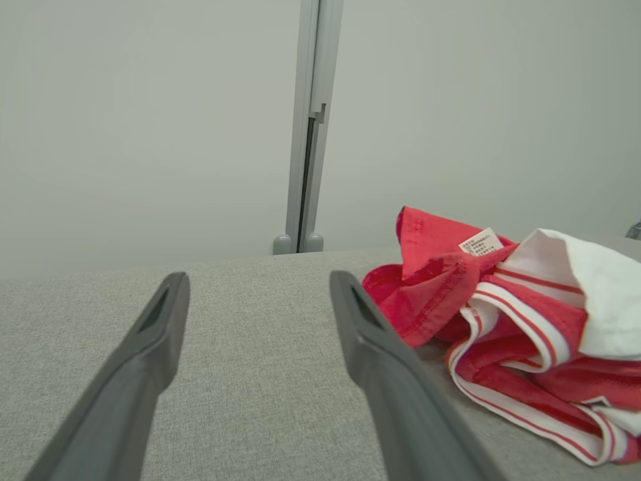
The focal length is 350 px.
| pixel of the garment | (542, 328) |
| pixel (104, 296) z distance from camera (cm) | 31.4 |
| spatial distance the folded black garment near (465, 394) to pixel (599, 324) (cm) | Not in this picture. |
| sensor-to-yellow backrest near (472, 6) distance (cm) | Can't see any yellow backrest. |
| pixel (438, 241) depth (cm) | 33.5 |
